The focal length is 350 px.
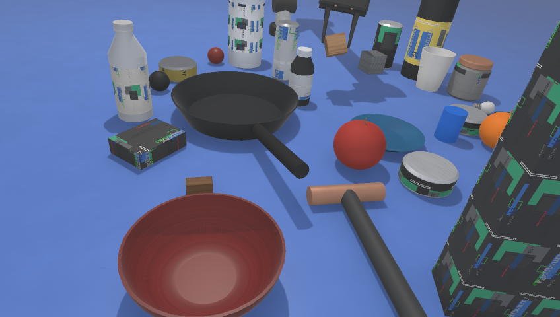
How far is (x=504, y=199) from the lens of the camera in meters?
0.296

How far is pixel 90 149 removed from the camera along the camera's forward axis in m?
0.558

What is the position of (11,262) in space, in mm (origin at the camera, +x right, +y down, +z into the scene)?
(-284, 110, 375)

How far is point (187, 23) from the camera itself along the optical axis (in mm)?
1233

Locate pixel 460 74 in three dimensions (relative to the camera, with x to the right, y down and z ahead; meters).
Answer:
(0.436, -0.203, 0.856)

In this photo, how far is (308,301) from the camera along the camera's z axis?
1.215 feet

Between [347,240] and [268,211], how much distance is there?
0.111 meters

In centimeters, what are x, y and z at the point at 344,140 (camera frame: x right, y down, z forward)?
(9.9, -2.8, 54.5)

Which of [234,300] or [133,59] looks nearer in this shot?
[234,300]

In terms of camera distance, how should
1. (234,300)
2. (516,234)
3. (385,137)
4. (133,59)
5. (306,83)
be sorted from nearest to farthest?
(516,234) → (234,300) → (133,59) → (385,137) → (306,83)

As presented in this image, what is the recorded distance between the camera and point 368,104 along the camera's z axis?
80.4 cm

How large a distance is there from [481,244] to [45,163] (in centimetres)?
56.5

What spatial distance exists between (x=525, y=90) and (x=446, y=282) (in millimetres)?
208

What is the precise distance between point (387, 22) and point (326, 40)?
333 mm

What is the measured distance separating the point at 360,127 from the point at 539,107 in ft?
0.939

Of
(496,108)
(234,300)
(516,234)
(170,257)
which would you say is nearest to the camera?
(516,234)

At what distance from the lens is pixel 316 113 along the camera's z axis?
2.434 feet

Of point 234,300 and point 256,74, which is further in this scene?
point 256,74

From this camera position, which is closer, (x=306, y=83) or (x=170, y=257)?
(x=170, y=257)

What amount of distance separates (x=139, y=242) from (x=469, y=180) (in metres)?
0.513

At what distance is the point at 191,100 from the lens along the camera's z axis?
0.712 m

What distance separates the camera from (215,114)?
0.686m

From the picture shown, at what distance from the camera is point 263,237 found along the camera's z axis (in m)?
0.397
